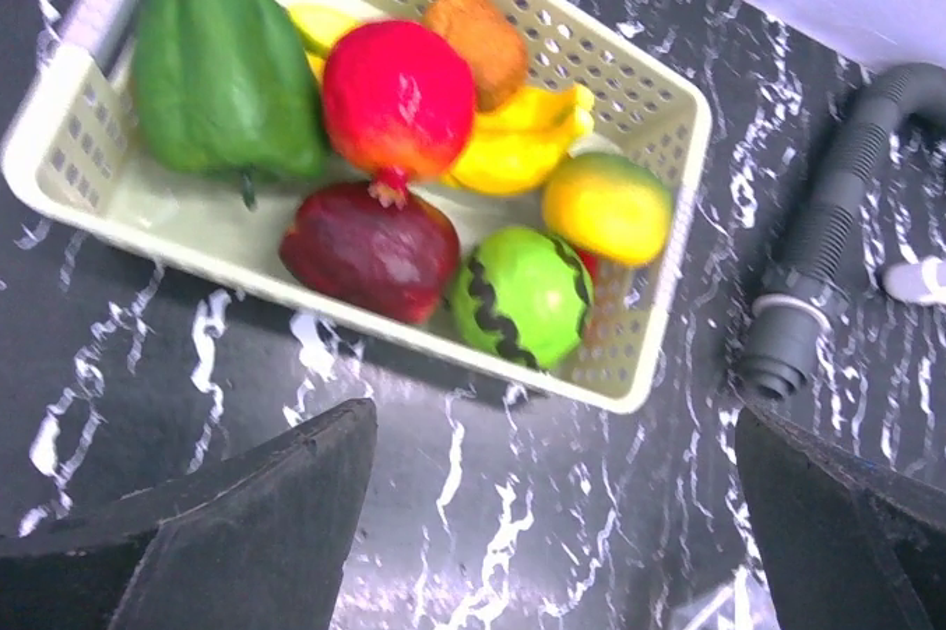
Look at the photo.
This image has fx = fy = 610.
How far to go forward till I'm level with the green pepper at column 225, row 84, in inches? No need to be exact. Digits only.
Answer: 6
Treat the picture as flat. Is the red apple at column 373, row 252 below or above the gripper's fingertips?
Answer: above
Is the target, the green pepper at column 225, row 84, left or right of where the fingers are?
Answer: left
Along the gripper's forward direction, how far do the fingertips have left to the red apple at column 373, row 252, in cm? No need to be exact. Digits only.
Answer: 14
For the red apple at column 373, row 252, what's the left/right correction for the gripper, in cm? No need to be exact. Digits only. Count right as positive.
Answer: -9
